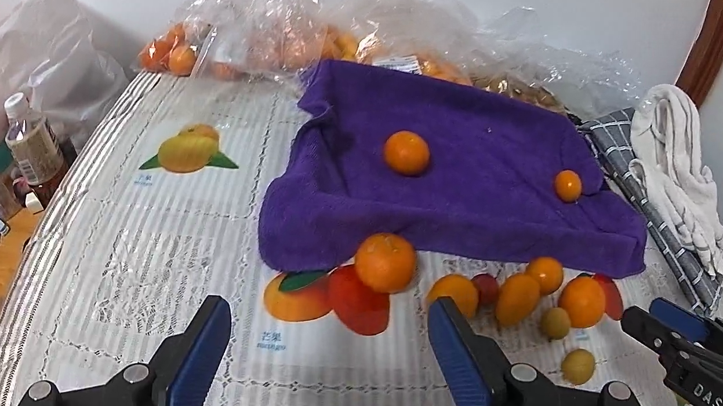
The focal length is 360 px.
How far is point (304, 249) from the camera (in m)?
0.230
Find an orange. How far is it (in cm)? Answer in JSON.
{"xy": [386, 263], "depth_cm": 21.9}
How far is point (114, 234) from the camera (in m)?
0.231
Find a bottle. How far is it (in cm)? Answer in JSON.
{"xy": [34, 145], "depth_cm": 30.0}
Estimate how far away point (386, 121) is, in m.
0.355
